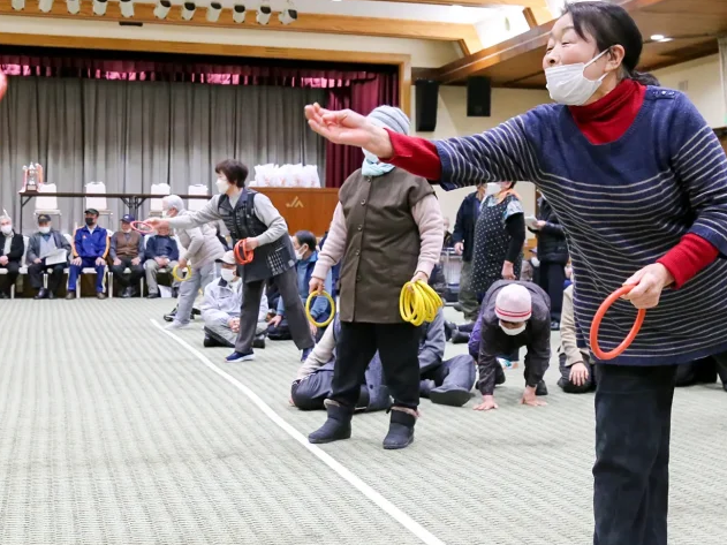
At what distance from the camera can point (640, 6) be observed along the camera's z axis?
10.7 metres

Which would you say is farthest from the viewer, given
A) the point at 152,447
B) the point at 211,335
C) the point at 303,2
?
the point at 303,2

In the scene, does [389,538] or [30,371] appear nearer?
[389,538]

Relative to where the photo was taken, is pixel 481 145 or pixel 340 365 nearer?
pixel 481 145

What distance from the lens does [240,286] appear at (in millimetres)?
9226

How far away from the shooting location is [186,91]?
58.8 feet

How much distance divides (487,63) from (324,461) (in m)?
11.9

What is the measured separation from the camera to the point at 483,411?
205 inches

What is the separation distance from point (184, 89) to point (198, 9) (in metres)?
2.82

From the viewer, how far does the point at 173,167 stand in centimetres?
1795

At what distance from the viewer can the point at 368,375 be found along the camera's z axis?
17.6 ft

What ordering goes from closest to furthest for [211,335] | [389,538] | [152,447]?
[389,538] → [152,447] → [211,335]

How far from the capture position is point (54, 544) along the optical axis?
2946 millimetres

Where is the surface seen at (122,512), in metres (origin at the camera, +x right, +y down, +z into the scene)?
(-0.76, 0.76, 3.30)

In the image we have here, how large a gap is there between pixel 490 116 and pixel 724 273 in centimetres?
1536

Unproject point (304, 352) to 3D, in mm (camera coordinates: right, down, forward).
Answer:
(-395, 534, 6949)

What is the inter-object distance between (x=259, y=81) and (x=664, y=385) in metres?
15.6

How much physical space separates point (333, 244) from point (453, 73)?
1222 centimetres

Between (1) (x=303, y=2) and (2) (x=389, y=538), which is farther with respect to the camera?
(1) (x=303, y=2)

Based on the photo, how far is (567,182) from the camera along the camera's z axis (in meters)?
2.05

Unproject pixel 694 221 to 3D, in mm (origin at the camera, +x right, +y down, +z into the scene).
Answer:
(651, -100, 2017)

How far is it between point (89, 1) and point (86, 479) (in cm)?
1229

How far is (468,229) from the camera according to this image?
28.0 ft
